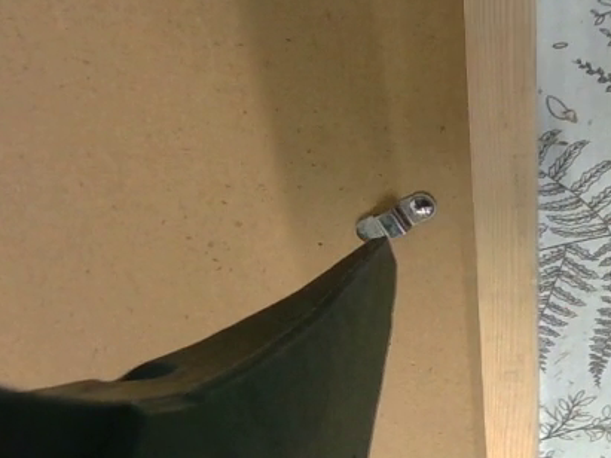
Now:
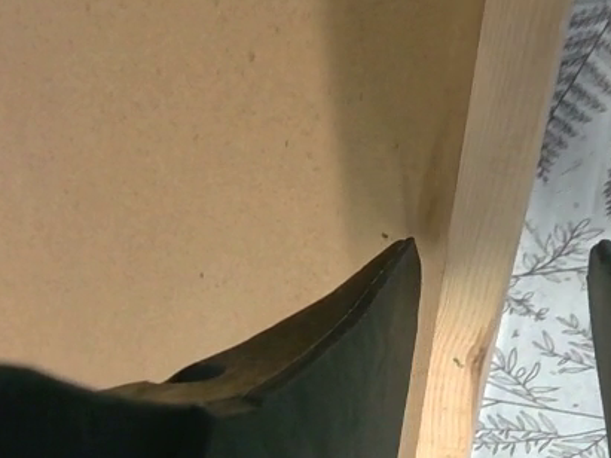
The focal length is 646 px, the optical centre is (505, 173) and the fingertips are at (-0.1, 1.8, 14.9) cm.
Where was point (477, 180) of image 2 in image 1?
[493, 387]
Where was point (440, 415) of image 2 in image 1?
out of view
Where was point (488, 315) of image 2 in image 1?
out of view
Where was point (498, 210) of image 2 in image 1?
[517, 407]
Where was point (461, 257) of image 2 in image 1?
[492, 442]
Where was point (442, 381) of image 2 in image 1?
out of view
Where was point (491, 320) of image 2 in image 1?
out of view
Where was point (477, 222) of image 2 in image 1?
[499, 415]
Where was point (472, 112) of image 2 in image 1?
[483, 345]
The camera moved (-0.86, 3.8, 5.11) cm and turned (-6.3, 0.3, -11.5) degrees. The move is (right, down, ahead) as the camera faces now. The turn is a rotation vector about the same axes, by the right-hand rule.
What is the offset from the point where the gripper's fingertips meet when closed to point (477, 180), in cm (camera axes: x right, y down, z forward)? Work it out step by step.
Match in image 1: (493, 387)
Lens distortion: small
Corrected for the turn = (493, 387) rotated by (6.3, -0.3, 11.5) degrees = (456, 304)
Disparity in y = 304 − 180 = 124 px
Pixels from centre = 304 − 173 = 131 px
Depth = (focal length × move down − pixels from centre × move ahead) ÷ disparity = (646 × 3.8 − 131 × 5.11) ÷ 124 = (2454.8 − 669.41) ÷ 124 = 1785.39 ÷ 124 = 14.4 cm
Right of the camera = (x − centre x) × depth ÷ focal length = (477 − 505) × 14.4 ÷ 646 = -0.6 cm
Down from the camera = (y − centre y) × depth ÷ focal length = (180 − 173) × 14.4 ÷ 646 = 0.2 cm
Offset = (right, down, depth) − fingertips = (-0.6, 0.2, 14.4) − (-0.1, 1.8, 14.9) = (-0.5, -1.6, -0.5) cm
Would closing now pinch that exact spot? maybe
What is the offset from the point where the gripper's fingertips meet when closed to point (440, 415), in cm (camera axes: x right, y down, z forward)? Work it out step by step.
Match in image 1: out of view, so can't triangulate
Depth by eye ≈ 18.3 cm
Right of the camera = (x − centre x) × depth ÷ focal length = (440 − 505) × 18.3 ÷ 646 = -1.8 cm
Down from the camera = (y − centre y) × depth ÷ focal length = (415 − 173) × 18.3 ÷ 646 = 6.9 cm
Offset = (right, down, depth) − fingertips = (-1.8, 6.9, 18.3) − (-0.1, 1.8, 14.9) = (-1.7, 5.1, 3.4) cm
Would closing now pinch that exact spot? no
